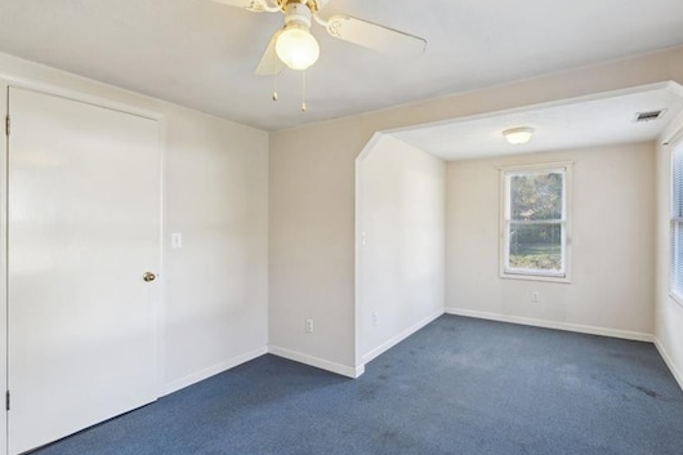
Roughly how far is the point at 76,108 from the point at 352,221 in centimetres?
216

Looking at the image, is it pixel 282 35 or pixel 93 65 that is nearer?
pixel 282 35

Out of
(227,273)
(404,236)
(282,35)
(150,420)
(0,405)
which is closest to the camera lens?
(282,35)

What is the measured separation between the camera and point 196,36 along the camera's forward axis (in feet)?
6.16

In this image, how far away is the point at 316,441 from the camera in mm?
2253

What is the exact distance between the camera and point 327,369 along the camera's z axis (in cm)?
334

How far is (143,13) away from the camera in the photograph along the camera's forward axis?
1.68 m

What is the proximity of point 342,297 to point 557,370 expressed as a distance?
2147 mm

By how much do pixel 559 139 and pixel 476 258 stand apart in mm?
1960

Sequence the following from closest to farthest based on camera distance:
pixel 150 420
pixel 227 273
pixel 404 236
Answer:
pixel 150 420, pixel 227 273, pixel 404 236

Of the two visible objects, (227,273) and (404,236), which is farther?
(404,236)

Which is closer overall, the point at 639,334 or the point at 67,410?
the point at 67,410

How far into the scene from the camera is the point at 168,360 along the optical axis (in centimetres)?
294

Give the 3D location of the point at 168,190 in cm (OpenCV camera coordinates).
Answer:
(-140, -31, 293)

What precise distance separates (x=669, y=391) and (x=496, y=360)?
4.39 feet

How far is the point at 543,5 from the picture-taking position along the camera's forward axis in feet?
5.03

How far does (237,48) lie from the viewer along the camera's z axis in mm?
1983

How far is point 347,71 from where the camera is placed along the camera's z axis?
227 cm

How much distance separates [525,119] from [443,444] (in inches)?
106

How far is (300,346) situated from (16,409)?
2.06 m

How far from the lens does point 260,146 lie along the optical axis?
3739 mm

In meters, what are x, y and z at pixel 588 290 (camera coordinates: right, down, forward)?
(3.15, 0.80, 4.28)

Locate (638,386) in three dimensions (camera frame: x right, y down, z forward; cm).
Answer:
(254, 135, 285)
